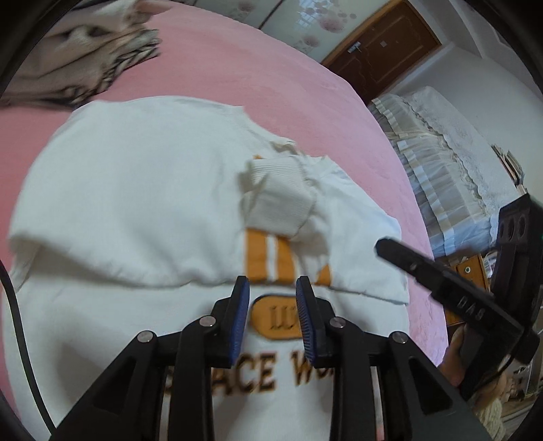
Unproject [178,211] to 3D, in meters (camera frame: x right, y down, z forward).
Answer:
(-0.071, -0.015, 0.151)

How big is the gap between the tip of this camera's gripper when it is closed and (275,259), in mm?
48

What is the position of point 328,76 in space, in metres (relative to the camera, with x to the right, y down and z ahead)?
(0.321, -0.852, 0.890)

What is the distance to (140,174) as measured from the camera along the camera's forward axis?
0.479ft

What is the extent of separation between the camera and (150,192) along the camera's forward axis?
0.15 meters

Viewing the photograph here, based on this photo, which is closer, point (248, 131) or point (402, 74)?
point (248, 131)

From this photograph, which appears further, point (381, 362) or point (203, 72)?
point (203, 72)

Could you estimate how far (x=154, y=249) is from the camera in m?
0.13

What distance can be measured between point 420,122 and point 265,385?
1.84 meters

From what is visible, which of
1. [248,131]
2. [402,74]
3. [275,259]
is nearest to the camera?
[275,259]

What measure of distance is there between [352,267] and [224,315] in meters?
0.20

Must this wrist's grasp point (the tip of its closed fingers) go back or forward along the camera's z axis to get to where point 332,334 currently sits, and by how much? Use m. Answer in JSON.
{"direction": "back", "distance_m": 0.058}

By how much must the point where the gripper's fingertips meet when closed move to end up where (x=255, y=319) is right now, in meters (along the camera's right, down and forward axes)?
(-0.011, 0.035, 0.022)

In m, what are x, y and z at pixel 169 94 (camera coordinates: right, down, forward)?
(-0.135, -0.183, 0.215)

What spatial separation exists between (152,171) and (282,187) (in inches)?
4.51

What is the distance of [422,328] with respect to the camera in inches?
12.72

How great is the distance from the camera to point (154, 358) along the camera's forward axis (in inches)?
2.24

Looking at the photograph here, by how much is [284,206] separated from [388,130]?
1.70 m

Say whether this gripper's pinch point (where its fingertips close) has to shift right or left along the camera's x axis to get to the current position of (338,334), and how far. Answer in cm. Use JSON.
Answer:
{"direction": "right", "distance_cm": 2.6}

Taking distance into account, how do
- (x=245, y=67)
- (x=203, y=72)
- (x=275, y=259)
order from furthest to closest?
(x=245, y=67) > (x=203, y=72) > (x=275, y=259)

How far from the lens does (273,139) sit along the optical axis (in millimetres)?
265

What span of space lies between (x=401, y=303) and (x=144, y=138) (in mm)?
414

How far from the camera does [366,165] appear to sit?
448mm

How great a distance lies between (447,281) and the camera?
0.311ft

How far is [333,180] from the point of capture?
1.024 ft

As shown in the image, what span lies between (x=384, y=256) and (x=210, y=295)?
138 mm

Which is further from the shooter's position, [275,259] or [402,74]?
[402,74]
